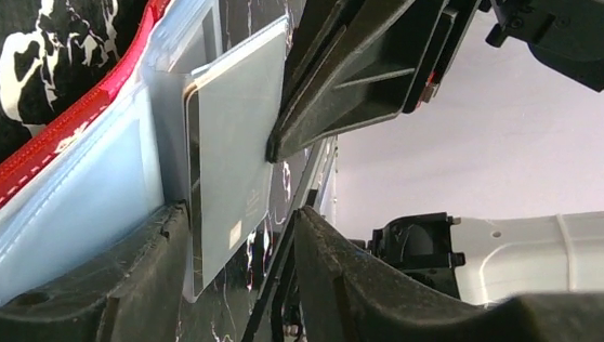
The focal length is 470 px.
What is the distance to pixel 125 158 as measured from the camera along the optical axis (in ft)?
0.389

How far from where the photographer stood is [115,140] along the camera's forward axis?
0.113 metres

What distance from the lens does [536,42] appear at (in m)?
0.261

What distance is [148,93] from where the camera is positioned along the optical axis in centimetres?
12.3

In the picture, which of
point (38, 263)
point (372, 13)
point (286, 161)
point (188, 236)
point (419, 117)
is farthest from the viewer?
point (419, 117)

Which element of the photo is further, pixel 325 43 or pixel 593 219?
pixel 593 219

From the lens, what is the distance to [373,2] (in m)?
0.179

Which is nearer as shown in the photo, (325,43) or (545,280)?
(325,43)

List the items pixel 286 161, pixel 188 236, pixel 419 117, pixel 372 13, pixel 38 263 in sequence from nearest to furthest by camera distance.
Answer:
pixel 38 263
pixel 188 236
pixel 372 13
pixel 286 161
pixel 419 117

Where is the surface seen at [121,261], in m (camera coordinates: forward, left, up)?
(0.091, 0.036, -0.018)

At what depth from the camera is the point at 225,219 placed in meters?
0.164

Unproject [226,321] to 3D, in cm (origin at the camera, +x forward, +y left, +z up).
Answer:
(26.2, 4.3, -8.5)

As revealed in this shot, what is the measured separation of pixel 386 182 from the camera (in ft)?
2.446

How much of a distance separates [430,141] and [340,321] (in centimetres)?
64.5

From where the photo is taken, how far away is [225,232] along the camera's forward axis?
168 mm

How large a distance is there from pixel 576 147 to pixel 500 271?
33.9cm

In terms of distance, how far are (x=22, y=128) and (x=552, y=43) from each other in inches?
10.15

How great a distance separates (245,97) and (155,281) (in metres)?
0.069

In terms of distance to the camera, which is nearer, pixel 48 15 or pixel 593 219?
pixel 48 15

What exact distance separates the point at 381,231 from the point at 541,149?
1.039 ft

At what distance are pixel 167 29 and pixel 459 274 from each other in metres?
0.342

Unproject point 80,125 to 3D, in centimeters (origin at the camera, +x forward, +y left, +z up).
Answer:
(10.2, 5.1, 1.1)

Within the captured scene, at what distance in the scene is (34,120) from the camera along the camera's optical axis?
0.343ft
